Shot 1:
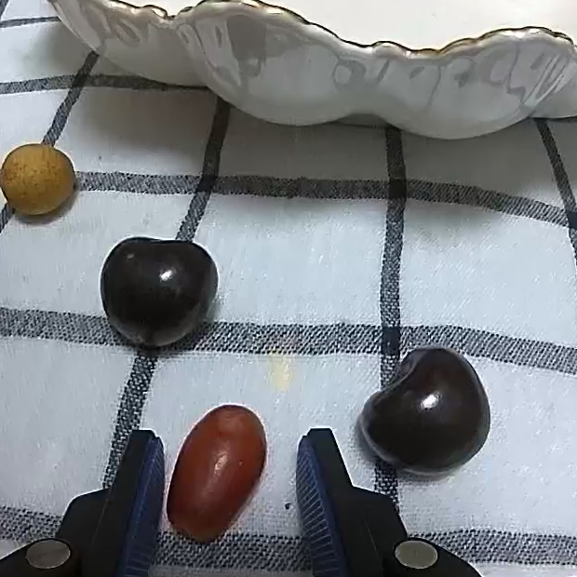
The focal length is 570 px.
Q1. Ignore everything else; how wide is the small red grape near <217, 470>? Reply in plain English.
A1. Best guess: 0.018 m.

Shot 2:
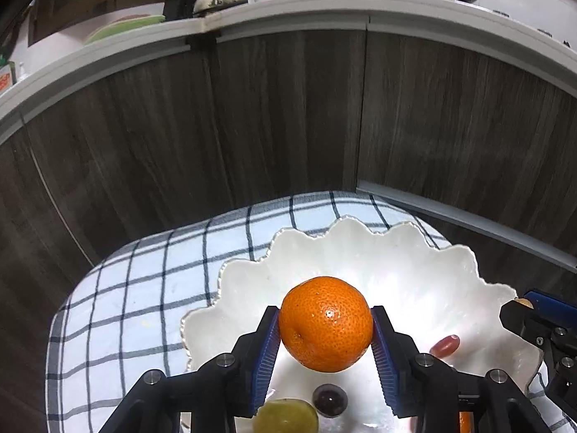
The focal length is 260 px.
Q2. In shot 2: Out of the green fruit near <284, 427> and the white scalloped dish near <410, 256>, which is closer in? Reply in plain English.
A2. The green fruit is the nearer one.

